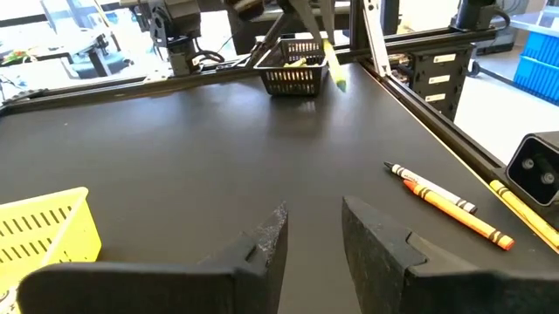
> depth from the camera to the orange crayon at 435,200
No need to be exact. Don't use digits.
Nine inches.
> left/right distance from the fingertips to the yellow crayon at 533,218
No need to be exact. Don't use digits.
Right by seven inches.
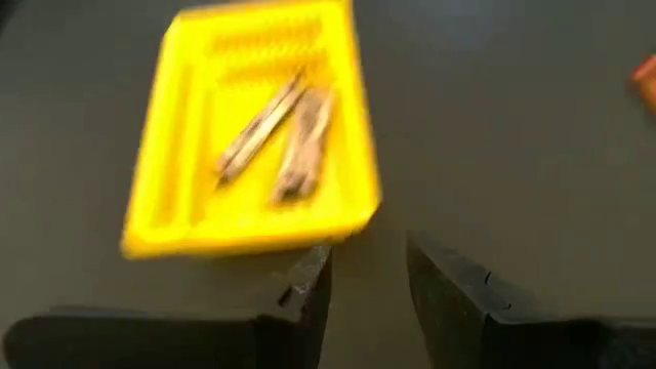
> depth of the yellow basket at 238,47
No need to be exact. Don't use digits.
Nine inches.
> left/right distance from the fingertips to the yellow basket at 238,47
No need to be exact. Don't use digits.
Left by three inches.
